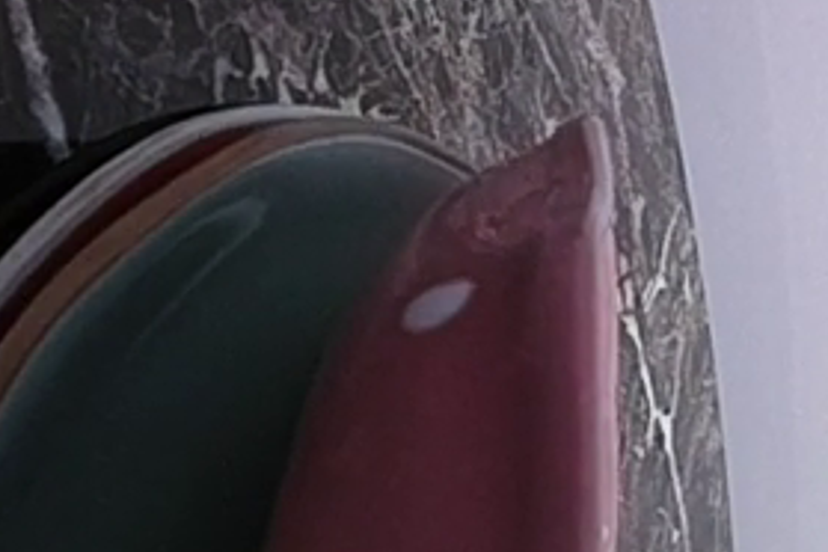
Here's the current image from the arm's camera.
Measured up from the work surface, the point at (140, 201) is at 1.8 inches.
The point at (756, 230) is 0.9 inches above the work surface.
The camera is 4.8 inches above the work surface.
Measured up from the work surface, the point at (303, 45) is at 0.0 inches.
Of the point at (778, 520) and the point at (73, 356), the point at (778, 520) is lower.
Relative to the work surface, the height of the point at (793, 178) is 1.8 inches.
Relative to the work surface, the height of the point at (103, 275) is 1.9 inches.
